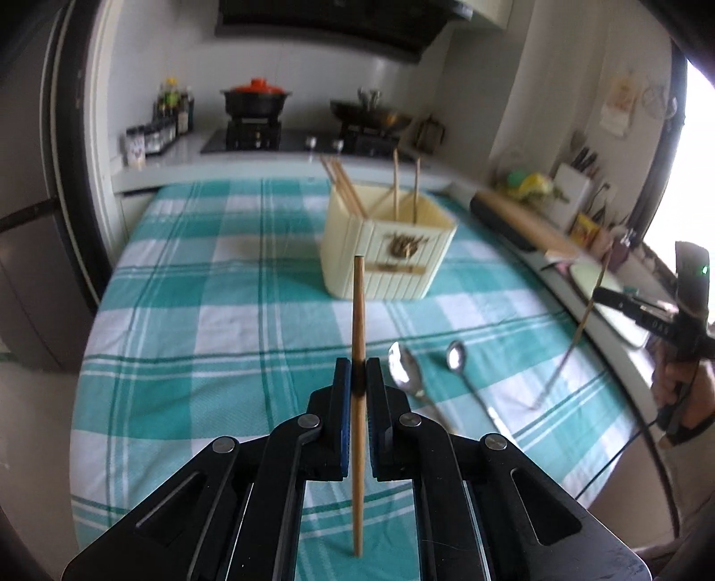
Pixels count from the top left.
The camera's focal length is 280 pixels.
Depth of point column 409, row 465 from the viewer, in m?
0.066

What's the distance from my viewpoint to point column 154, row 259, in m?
0.360

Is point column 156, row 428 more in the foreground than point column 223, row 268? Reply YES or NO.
YES

